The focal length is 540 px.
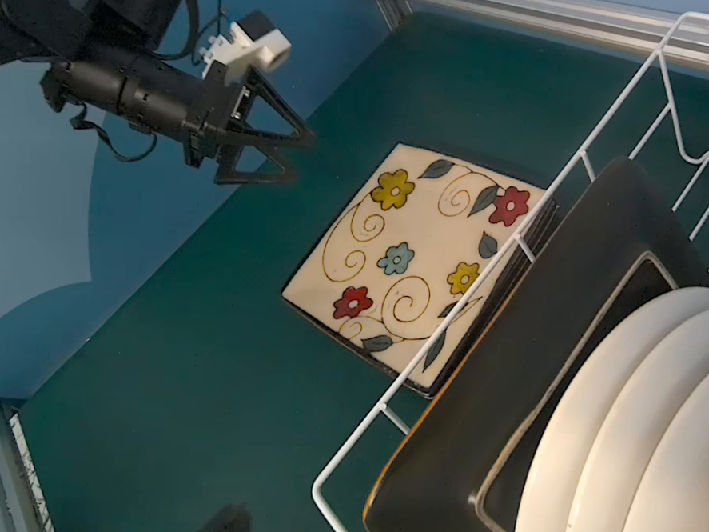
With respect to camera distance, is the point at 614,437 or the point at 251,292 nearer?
the point at 614,437

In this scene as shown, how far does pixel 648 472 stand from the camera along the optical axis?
19.8 centimetres

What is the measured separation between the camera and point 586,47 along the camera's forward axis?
0.589 m

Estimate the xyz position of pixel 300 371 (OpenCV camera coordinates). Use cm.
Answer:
(-4.7, 9.4, 56.2)

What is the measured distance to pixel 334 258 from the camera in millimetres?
590

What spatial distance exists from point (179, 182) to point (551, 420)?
2.213 ft

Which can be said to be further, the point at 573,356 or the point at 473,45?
the point at 473,45

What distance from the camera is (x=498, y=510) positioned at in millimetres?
229

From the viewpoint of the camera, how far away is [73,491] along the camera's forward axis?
634mm

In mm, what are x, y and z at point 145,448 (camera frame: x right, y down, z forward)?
(-200, 168, 615)

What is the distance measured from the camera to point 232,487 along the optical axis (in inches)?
21.02

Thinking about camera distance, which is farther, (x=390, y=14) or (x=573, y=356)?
(x=390, y=14)

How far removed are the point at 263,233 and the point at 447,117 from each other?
264 mm

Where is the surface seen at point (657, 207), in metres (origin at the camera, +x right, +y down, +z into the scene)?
(0.152, -0.027, 0.243)

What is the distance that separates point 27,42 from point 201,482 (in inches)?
14.67

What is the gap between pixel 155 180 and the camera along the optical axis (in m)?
0.782

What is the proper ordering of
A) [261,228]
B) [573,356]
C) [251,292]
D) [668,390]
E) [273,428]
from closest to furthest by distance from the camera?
[668,390]
[573,356]
[273,428]
[251,292]
[261,228]

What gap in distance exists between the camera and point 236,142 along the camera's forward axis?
1.613ft

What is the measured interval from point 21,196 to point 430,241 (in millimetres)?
483

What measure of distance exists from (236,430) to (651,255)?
0.438 meters

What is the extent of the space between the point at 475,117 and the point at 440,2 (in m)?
0.155

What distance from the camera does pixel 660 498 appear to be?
0.633 ft

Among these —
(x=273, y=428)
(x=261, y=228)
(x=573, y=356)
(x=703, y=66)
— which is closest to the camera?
(x=573, y=356)
